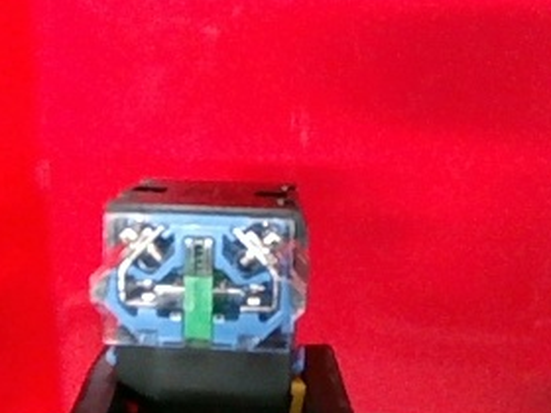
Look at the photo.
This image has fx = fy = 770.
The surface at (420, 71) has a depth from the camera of eighteen centimetres.
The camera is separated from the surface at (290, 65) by eighteen centimetres.
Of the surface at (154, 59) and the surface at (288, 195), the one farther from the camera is the surface at (154, 59).
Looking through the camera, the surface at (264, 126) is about nineteen centimetres away.
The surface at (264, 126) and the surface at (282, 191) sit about four centimetres from each other.
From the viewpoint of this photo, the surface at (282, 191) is fifteen centimetres away.
